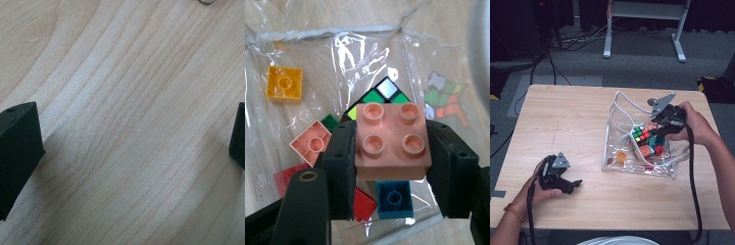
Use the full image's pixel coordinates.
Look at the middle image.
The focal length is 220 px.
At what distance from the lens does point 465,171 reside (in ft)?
0.221

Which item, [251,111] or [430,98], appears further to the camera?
[430,98]

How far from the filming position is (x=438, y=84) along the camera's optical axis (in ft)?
0.956

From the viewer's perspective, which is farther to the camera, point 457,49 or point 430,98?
point 457,49

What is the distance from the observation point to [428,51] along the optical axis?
296mm

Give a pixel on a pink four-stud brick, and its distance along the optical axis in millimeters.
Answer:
(391, 140), 92 millimeters

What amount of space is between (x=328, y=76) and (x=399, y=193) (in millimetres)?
148

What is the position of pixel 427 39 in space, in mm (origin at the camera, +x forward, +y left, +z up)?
(298, -81, 113)

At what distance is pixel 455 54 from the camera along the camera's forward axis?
1.008 feet

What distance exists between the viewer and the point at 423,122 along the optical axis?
0.097 m

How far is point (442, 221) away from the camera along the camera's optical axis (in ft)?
0.851

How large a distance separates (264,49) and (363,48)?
11.1cm

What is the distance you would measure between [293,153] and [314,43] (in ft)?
0.414

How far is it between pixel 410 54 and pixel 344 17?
0.306ft

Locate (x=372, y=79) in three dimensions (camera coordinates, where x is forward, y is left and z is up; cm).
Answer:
(26.7, -0.6, 5.1)

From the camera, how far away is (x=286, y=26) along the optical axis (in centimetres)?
25.1

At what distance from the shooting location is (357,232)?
9.16 inches

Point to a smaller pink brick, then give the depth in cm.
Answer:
(310, 144), 19.4 cm

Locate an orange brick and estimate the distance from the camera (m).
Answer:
(284, 83), 0.221 m

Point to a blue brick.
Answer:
(393, 199)

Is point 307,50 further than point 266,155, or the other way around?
point 307,50
